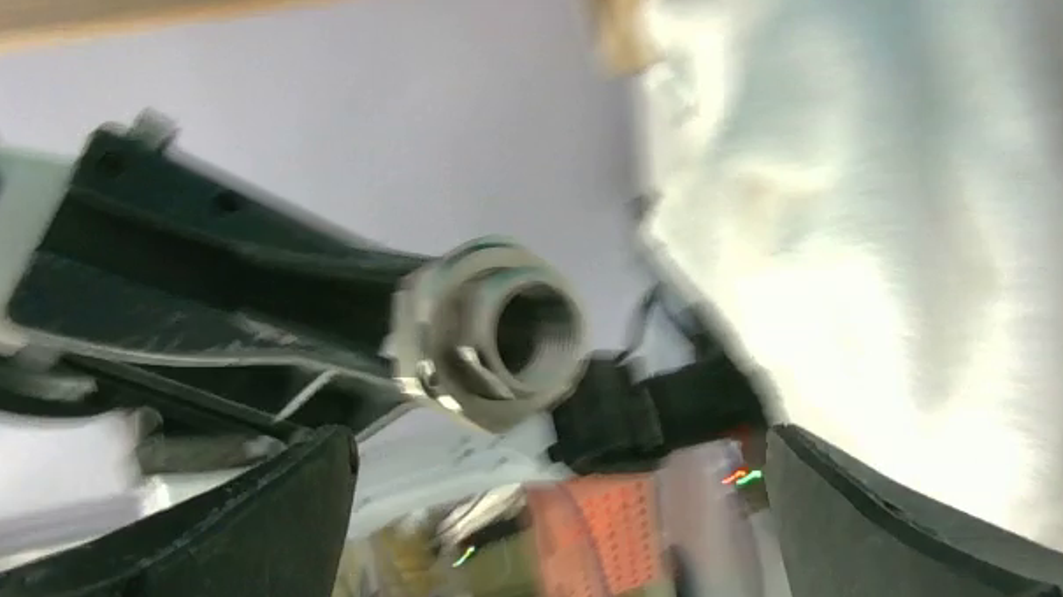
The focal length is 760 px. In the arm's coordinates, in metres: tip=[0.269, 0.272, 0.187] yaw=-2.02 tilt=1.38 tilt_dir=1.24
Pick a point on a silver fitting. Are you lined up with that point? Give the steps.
Silver fitting: pixel (489, 325)
Where the gripper would land if lowered straight down: right of the image
Error right in the image ~ -0.020 m
Error up in the image ~ 0.012 m
Image right, in the arm's axes = (cos(yaw), sin(yaw)) = (cos(-2.02), sin(-2.02)) = (-0.434, -0.901)
Image up, in the arm's axes = (-sin(yaw), cos(yaw)) = (0.901, -0.434)
Move = error right * image right + error up * image up = -0.020 * (-0.434, -0.901) + 0.012 * (0.901, -0.434) = (0.019, 0.013) m
Goal = tip + move = (0.269, 0.272) + (0.019, 0.013) = (0.288, 0.285) m
Length of the move = sqrt(0.019**2 + 0.013**2) = 0.023 m
Lined up (within 0.02 m)? 0.023 >= 0.02, so no
